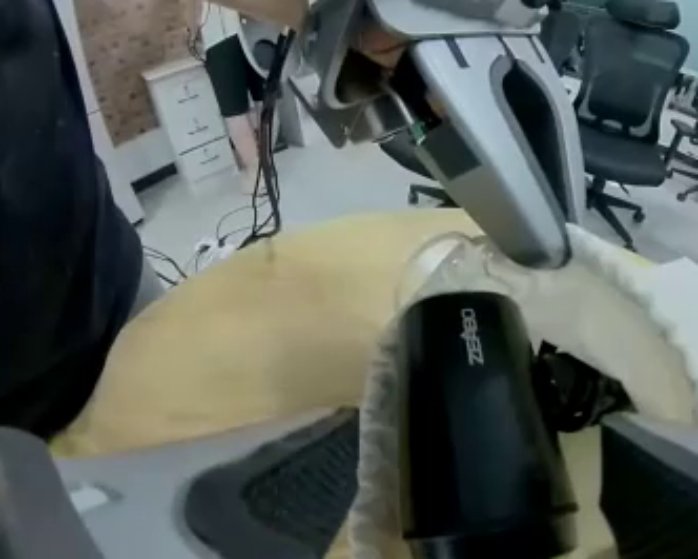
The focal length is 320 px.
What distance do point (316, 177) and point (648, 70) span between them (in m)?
1.897

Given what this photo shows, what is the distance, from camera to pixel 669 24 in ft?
2.119

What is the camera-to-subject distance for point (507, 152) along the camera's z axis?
3.84 inches

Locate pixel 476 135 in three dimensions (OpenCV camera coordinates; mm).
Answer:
(41, -50, 95)

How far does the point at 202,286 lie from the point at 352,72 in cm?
24.5

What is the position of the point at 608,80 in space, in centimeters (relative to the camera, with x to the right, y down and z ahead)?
(114.1, -96.7, 97.8)

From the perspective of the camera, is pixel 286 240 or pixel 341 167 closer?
pixel 286 240

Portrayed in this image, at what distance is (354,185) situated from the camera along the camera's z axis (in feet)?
5.971

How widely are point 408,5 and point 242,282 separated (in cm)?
25.9

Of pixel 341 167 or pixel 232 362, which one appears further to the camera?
pixel 341 167

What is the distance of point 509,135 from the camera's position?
9.8 centimetres

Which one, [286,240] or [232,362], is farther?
[286,240]

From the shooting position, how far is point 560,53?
2.846 ft

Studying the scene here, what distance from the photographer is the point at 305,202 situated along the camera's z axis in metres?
1.789

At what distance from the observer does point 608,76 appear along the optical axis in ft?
3.181

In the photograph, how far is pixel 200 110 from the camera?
1.658m
